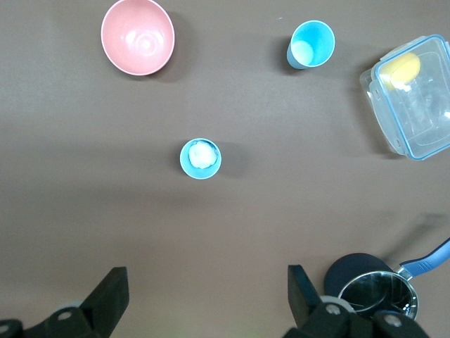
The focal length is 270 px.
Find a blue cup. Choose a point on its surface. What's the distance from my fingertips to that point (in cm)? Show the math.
Where the fingertips would meet: pixel (208, 269), depth: about 16.4 cm
Blue cup: pixel (311, 46), depth: about 53.5 cm
Forward = object depth - fingertip depth = 53.5 - 16.4 = 37.1 cm
Right of the fingertips: about 17.9 cm
Down from the fingertips: about -30.5 cm
Distance = sqrt(forward^2 + right^2 + down^2) = sqrt(37.1^2 + 17.9^2 + (-30.5)^2) = 51.3 cm
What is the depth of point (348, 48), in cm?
54.2
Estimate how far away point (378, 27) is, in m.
0.534
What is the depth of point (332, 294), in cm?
58.7
